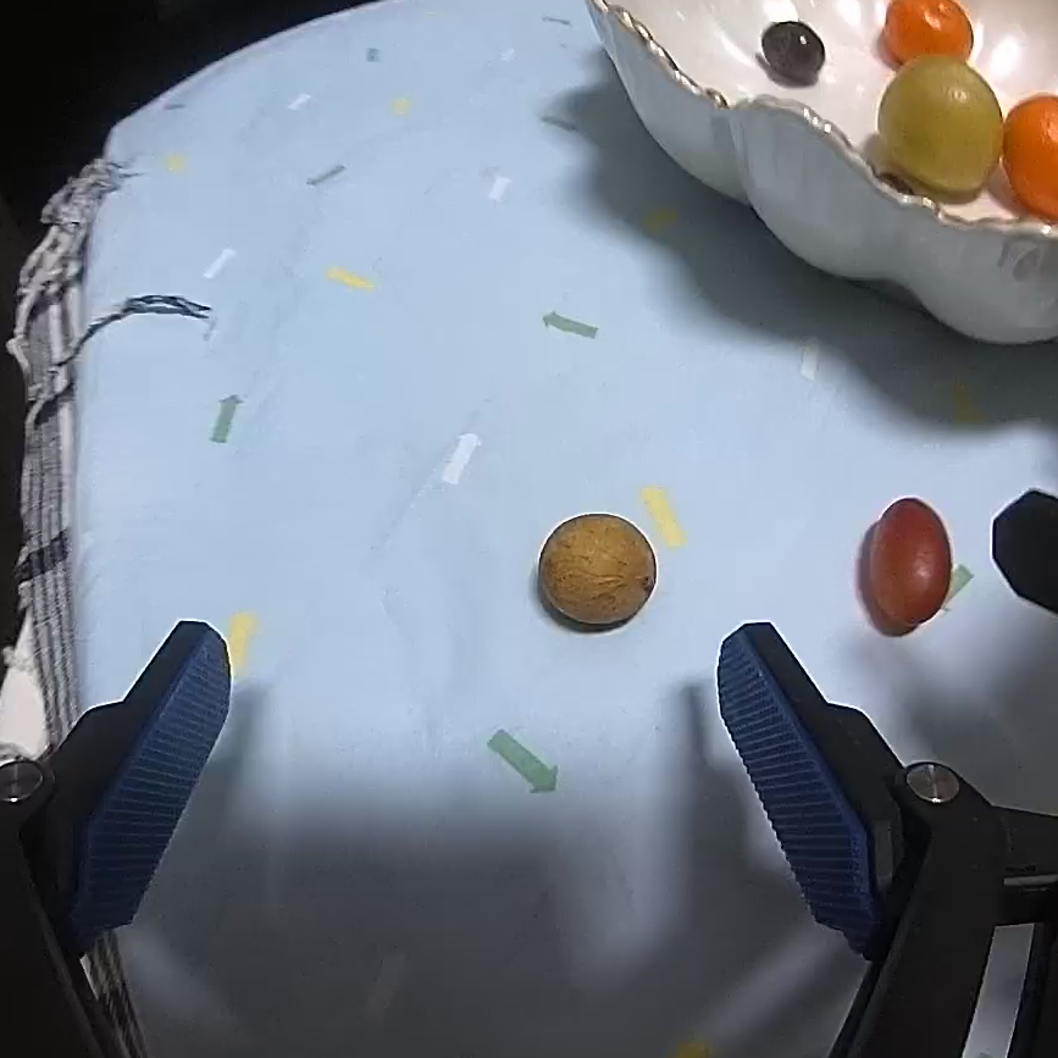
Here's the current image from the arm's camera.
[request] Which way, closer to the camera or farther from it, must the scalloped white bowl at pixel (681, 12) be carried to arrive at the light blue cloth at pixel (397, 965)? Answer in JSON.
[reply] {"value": "closer"}
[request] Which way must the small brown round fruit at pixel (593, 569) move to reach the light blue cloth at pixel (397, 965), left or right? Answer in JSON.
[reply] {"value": "left"}
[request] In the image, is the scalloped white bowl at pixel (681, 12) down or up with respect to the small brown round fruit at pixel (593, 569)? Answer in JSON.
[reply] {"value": "up"}
